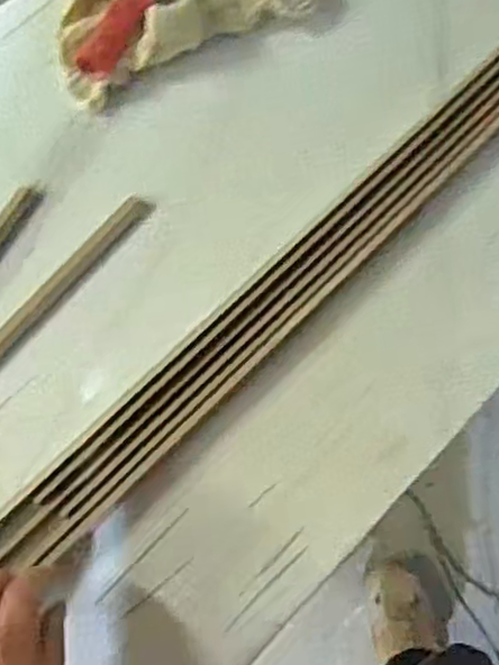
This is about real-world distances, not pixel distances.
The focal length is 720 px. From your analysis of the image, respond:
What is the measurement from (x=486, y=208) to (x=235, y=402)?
11.10 inches

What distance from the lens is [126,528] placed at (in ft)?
1.78

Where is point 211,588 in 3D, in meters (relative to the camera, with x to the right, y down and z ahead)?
(-0.028, 0.189, 0.538)

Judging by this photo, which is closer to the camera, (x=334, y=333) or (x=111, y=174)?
(x=334, y=333)

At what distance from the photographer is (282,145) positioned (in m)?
0.64

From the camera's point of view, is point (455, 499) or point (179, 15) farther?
point (455, 499)

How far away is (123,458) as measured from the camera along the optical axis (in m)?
0.55

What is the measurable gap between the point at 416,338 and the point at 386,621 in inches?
32.35

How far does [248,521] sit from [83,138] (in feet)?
1.22

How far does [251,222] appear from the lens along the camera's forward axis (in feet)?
2.05

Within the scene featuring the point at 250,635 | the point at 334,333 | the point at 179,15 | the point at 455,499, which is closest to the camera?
the point at 250,635

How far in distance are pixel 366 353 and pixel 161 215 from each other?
21.7 cm

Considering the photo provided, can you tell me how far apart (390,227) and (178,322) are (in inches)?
7.77

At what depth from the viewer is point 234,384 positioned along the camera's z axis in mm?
574

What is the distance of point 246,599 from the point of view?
0.54 meters

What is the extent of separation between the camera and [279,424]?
57.0cm

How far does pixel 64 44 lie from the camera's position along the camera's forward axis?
668mm

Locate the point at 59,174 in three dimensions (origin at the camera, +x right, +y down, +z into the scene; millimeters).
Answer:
(-172, -143, 650)

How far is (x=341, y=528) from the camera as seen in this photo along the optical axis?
1.815 ft

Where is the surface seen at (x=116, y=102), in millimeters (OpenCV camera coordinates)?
(-124, -215, 669)

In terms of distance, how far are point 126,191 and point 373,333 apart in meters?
0.25

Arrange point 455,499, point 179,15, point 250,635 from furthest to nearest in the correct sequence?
point 455,499
point 179,15
point 250,635
